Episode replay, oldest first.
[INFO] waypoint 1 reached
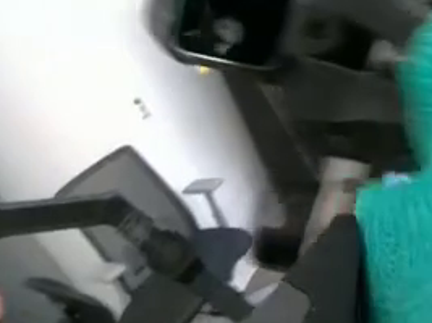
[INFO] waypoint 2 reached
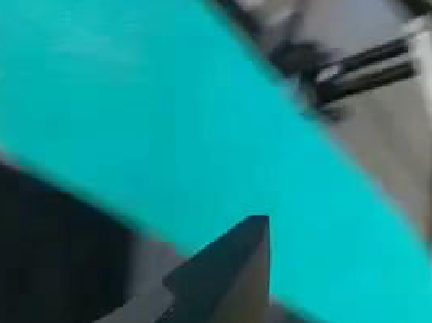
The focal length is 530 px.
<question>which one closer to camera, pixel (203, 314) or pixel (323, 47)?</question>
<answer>pixel (203, 314)</answer>
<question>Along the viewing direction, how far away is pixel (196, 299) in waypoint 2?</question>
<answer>0.07 metres</answer>
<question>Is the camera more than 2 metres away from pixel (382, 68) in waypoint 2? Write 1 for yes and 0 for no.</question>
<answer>0</answer>
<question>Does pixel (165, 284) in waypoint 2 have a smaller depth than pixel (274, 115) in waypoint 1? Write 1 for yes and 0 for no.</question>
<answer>1</answer>
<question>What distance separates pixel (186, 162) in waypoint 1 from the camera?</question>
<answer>3.06 metres</answer>
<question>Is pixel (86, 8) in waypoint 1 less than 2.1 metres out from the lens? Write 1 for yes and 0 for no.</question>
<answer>0</answer>
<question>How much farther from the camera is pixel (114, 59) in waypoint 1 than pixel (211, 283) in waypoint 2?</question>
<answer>2.86 metres</answer>
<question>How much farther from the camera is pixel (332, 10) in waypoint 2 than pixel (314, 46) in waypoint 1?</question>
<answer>2.37 metres</answer>
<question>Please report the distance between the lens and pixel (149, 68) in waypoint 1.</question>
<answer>3.04 metres</answer>
